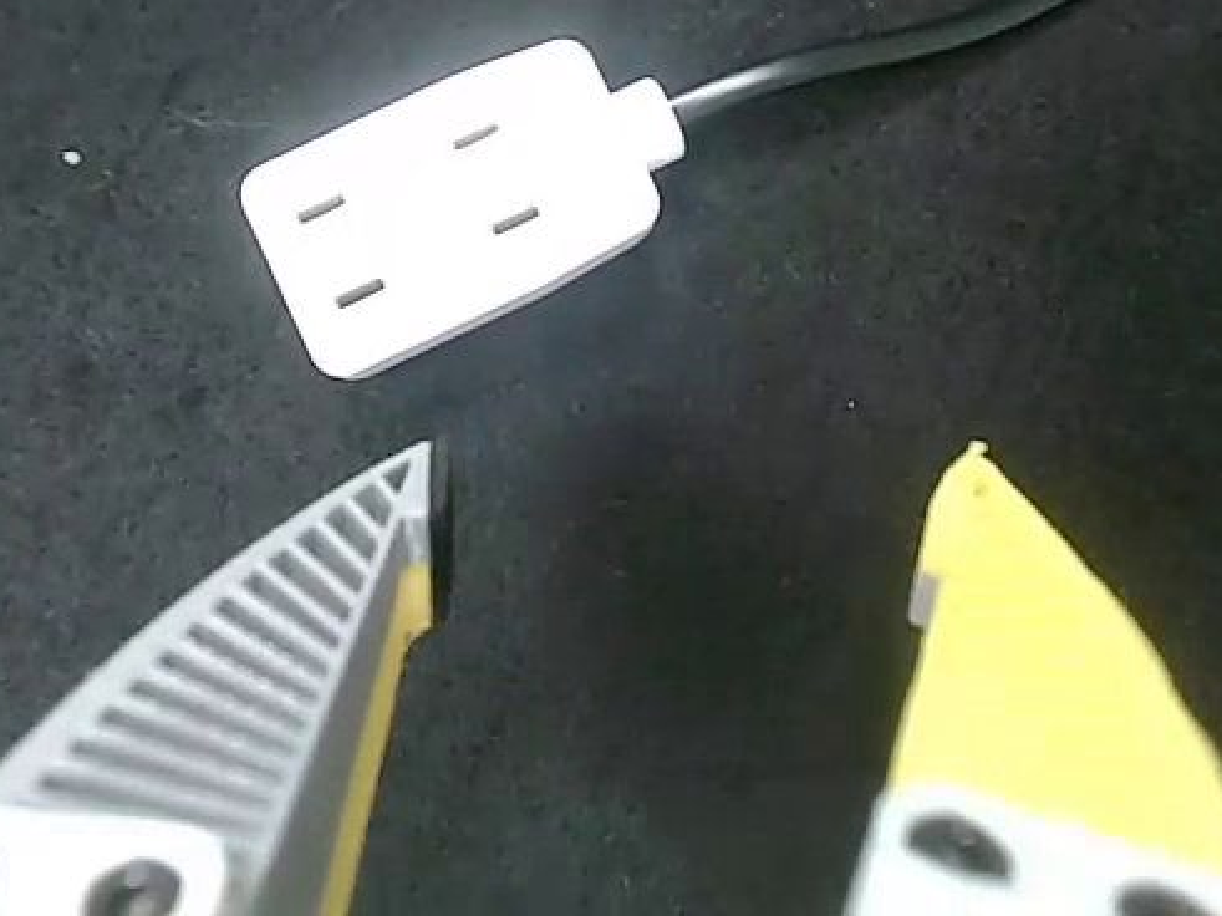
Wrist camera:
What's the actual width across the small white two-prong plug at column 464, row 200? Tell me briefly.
Just about 30 mm.

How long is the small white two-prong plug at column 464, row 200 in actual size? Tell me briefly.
56 mm, roughly.

